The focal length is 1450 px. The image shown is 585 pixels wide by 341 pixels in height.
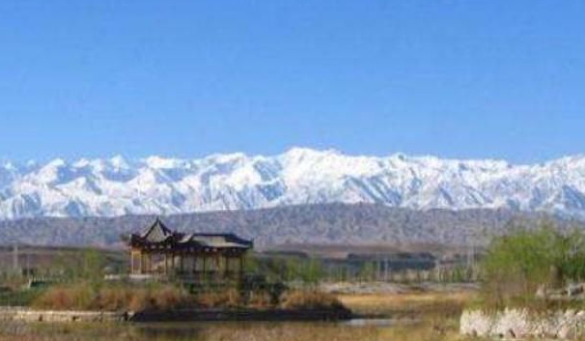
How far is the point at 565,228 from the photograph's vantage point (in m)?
66.6

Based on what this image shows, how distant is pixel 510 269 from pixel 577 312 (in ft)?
32.4

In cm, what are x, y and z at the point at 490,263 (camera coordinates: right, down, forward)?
(803, 375, 5907)

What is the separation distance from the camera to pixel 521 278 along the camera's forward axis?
179 ft

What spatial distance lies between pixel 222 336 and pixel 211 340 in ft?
8.81

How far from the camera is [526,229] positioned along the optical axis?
208 ft

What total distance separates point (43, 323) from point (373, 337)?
86.9ft

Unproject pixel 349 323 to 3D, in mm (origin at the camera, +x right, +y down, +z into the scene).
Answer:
(2912, 7746, 73844)

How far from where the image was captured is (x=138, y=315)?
77449 millimetres

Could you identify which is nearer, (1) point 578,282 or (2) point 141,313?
(1) point 578,282

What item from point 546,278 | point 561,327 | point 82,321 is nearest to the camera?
point 561,327

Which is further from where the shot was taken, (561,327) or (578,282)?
(578,282)

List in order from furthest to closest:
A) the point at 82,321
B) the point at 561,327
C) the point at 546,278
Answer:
the point at 82,321 → the point at 546,278 → the point at 561,327

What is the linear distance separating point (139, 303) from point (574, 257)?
86.0 feet

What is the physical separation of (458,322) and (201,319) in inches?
782

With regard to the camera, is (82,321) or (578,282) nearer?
(578,282)

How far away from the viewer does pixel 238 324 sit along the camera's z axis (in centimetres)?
7130

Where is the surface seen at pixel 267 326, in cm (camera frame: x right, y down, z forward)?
(-112, 709, 6577)

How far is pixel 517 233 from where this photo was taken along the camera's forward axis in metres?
62.4

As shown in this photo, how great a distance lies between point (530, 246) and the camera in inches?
2374

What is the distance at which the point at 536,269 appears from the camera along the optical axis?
190ft

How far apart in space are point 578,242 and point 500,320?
51.9 ft

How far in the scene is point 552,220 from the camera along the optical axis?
215 ft
